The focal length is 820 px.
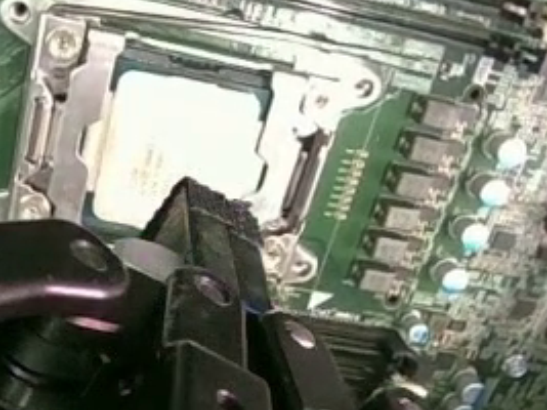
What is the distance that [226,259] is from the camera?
145 mm

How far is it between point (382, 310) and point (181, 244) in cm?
13.0

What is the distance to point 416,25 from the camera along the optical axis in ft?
0.749

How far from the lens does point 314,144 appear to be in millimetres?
235

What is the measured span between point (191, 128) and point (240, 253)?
7.6cm

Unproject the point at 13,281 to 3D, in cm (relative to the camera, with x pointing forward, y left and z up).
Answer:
(9.7, 3.2, -0.9)

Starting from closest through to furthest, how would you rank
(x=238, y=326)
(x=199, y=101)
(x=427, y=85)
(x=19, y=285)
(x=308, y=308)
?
(x=19, y=285) < (x=238, y=326) < (x=199, y=101) < (x=427, y=85) < (x=308, y=308)

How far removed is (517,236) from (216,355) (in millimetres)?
179

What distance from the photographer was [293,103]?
22.4 centimetres

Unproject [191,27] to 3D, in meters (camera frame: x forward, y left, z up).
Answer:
(0.216, 0.022, 0.046)

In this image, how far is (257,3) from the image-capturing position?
218 millimetres

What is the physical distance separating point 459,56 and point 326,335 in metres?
0.091

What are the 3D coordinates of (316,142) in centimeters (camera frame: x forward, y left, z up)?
(23.4, -1.1, 1.7)

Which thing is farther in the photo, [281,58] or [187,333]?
[281,58]

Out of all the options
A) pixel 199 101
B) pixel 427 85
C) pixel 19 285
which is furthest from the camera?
pixel 427 85

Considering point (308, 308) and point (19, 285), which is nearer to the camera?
point (19, 285)

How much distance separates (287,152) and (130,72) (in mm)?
49

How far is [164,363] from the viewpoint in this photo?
0.330ft

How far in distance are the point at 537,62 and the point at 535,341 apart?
4.02 inches

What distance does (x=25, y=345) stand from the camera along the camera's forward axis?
104mm

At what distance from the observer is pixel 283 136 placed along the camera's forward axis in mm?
227

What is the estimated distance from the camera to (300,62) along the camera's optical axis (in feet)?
0.742

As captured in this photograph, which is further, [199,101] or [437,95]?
[437,95]
